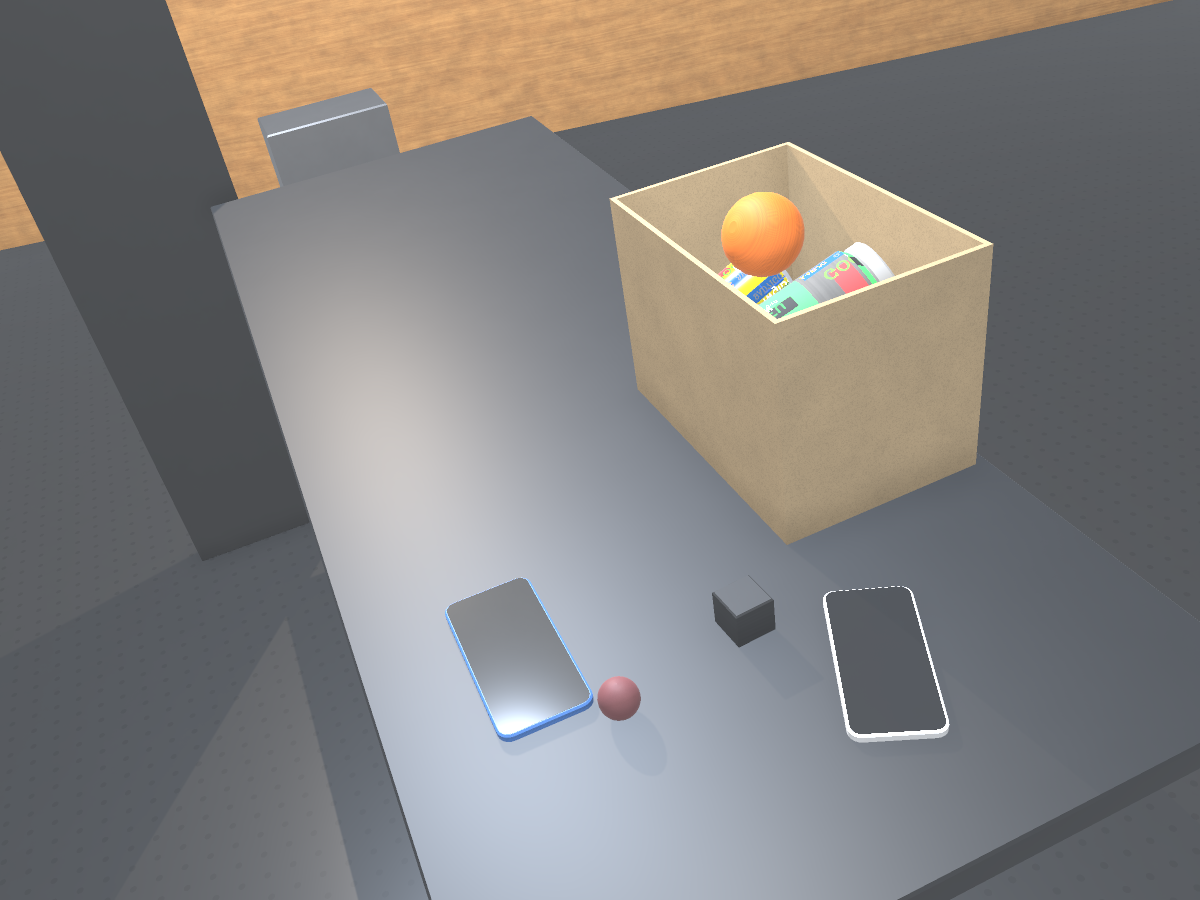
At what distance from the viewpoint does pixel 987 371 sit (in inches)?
90.57

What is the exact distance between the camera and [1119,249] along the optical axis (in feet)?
8.654

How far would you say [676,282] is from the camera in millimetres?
937

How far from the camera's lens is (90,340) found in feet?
10.071

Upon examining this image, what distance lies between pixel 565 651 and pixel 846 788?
24.1 centimetres

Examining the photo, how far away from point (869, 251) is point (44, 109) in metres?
1.378

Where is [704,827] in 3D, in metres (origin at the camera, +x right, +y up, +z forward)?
(0.070, -0.252, 0.707)

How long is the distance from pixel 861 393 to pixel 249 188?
342.1cm

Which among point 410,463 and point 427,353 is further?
point 427,353

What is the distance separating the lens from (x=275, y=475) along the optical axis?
2.125 metres

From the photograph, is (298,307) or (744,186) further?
(298,307)

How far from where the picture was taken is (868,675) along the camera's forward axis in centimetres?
77.9

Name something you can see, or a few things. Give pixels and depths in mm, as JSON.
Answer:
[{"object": "ball", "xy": [619, 698], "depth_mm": 770}, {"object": "phone", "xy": [517, 659], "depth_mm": 842}]

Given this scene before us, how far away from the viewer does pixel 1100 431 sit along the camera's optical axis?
2.083m

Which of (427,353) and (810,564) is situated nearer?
(810,564)

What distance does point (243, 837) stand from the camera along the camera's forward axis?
160.7 centimetres

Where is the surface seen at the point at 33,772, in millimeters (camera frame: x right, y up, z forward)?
(-947, -539, 1772)

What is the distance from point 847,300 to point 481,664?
402 mm
